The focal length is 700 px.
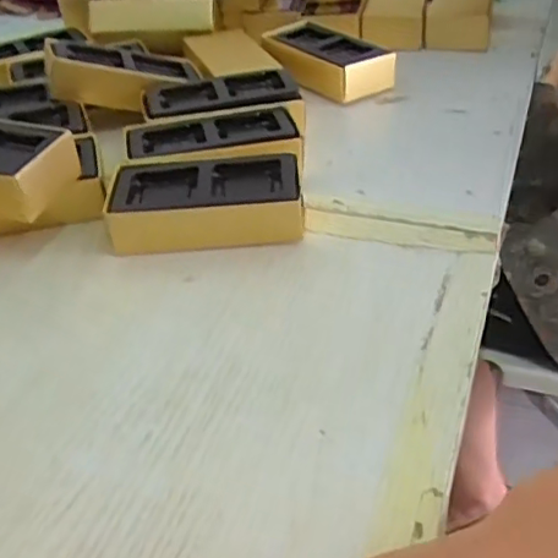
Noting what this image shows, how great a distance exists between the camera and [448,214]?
43.5 centimetres

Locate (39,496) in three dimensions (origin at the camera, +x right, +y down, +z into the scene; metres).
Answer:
(-0.100, 0.091, 0.296)

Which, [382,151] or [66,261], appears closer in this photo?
[66,261]

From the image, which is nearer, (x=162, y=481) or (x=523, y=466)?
(x=162, y=481)

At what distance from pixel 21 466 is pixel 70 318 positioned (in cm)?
10.0

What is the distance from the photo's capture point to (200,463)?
304 millimetres

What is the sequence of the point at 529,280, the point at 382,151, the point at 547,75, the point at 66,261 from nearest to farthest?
the point at 66,261, the point at 382,151, the point at 529,280, the point at 547,75

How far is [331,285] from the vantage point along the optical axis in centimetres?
39.6

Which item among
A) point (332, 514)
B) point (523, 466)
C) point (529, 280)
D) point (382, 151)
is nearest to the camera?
point (332, 514)

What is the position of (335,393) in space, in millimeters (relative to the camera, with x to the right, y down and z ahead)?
(27, 54, 331)

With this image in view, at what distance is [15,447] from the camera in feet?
1.043

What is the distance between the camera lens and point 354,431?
1.028ft

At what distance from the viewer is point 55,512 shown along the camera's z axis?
0.290m

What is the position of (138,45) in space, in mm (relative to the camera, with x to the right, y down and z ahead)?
(-126, -209, 633)

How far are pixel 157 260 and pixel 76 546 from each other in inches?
7.29

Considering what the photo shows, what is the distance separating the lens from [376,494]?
289 millimetres

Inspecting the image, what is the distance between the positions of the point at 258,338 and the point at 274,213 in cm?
8.0

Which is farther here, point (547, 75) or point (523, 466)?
point (547, 75)

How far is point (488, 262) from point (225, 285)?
0.150 meters

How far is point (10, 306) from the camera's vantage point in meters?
0.401

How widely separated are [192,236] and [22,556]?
200mm

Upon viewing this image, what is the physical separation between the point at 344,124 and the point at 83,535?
36.6 centimetres

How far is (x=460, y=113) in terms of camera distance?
546mm
